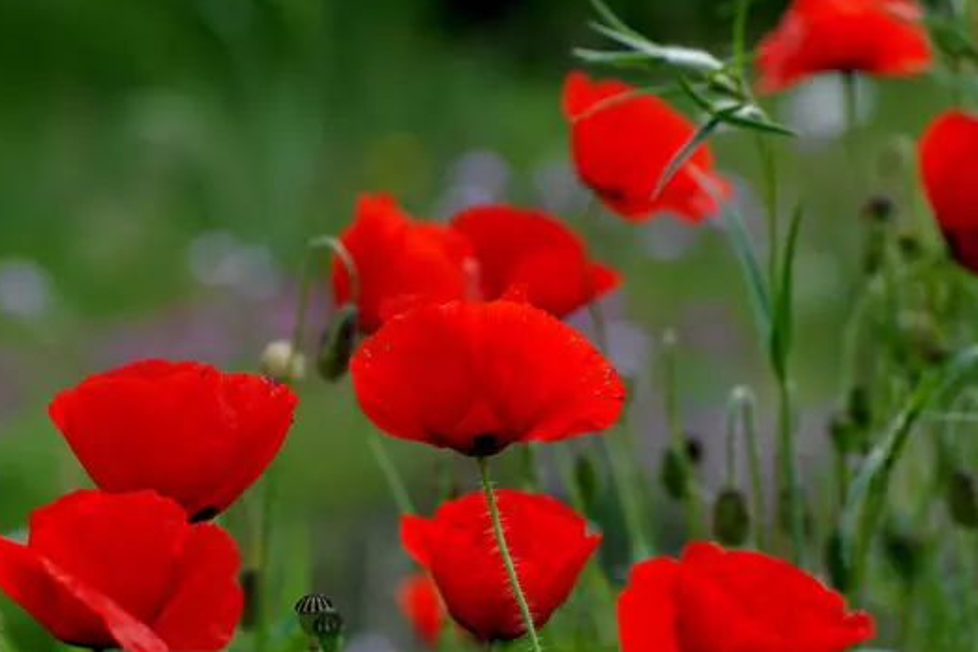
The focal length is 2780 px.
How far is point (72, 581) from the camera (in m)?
0.577
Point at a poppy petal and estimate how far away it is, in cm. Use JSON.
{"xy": [656, 634], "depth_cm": 62.1}
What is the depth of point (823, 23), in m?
0.941
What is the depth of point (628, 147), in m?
0.810
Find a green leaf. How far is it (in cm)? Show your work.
Pixel: (785, 298)
Edge pixels: (778, 373), (800, 199)
Apparent size = √((800 − 778)² + (373 − 199)²) = 175 px
Real size ≈ 4.7 cm
Depth = focal length × real size ÷ apparent size = 2780 × 4.7 ÷ 175 = 74.7 cm
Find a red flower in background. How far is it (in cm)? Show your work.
Pixel: (484, 377)
Edge pixels: (351, 370), (622, 386)
Apparent size = √((622 − 351)² + (386 − 370)²) = 271 px
Real size ≈ 6.1 cm
Depth = focal length × real size ÷ apparent size = 2780 × 6.1 ÷ 271 = 62.6 cm
